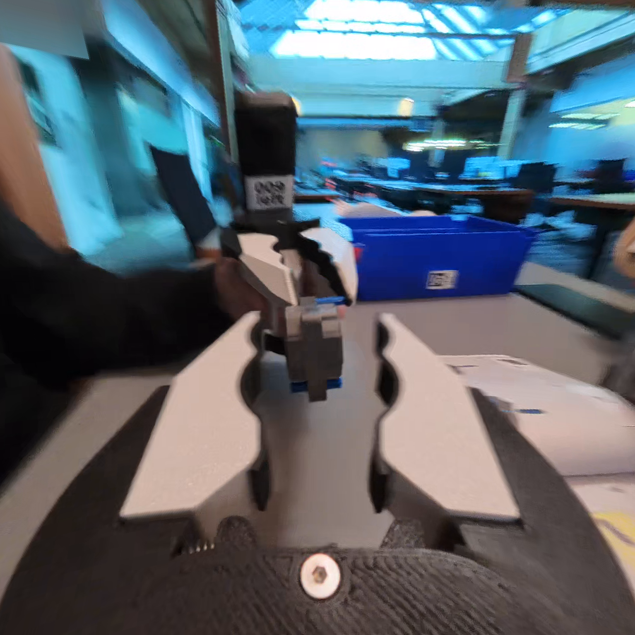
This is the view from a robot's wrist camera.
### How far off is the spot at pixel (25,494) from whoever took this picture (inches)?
8.0 inches

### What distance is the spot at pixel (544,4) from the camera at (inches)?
173.9 inches

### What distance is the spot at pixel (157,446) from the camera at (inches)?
2.8 inches

